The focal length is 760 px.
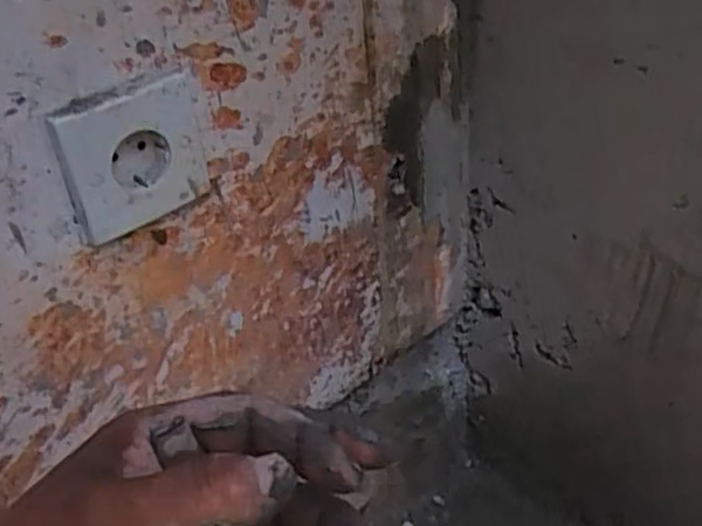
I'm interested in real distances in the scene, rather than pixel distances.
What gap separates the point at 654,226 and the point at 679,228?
0.065 feet

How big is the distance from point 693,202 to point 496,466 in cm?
47.4

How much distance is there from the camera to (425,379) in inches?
33.35

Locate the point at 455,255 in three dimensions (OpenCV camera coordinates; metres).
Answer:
(0.108, -0.008, 0.786)

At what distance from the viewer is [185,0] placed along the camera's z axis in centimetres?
46.2

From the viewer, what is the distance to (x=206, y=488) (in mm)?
243

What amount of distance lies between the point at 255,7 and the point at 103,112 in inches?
4.83

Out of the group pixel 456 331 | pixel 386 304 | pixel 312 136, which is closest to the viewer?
pixel 312 136

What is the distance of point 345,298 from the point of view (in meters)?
0.68

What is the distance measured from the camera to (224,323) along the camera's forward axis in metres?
0.59

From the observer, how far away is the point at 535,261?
721 mm

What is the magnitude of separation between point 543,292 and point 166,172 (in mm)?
400

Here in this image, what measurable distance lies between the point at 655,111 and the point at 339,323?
1.039 feet

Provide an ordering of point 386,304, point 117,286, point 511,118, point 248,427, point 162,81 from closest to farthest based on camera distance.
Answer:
point 248,427 < point 162,81 < point 117,286 < point 511,118 < point 386,304

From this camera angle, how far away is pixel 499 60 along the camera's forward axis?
0.62m

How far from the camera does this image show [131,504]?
23.8 cm

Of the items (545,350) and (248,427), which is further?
(545,350)

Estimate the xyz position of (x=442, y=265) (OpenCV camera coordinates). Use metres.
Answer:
(0.091, 0.003, 0.753)

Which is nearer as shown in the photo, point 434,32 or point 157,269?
point 157,269

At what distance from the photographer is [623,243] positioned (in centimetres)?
63.6

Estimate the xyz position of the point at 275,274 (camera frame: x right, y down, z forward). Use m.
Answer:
(-0.059, 0.009, 0.604)

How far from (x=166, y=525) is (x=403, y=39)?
451mm
